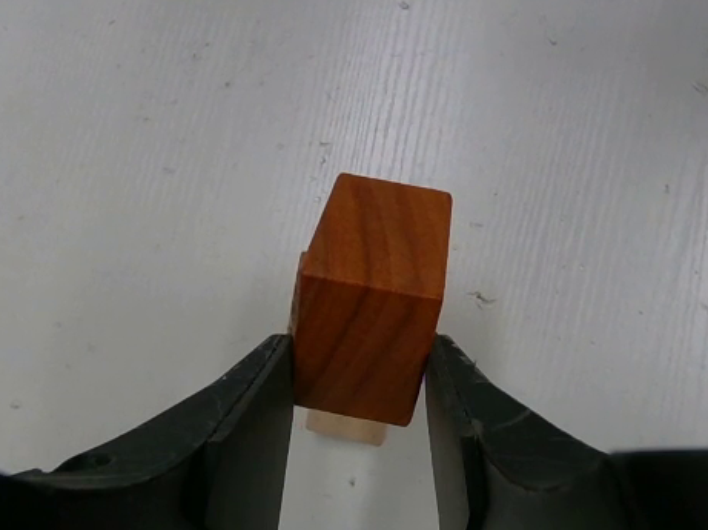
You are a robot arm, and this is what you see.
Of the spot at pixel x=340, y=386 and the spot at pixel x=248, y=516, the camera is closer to the spot at pixel x=248, y=516.
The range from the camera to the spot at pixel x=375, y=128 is 9.8 inches.
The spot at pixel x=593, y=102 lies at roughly 9.3 inches from the camera.
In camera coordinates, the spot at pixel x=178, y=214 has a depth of 10.1 inches.
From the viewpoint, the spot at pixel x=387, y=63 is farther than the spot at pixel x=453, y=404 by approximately 6.1 inches.
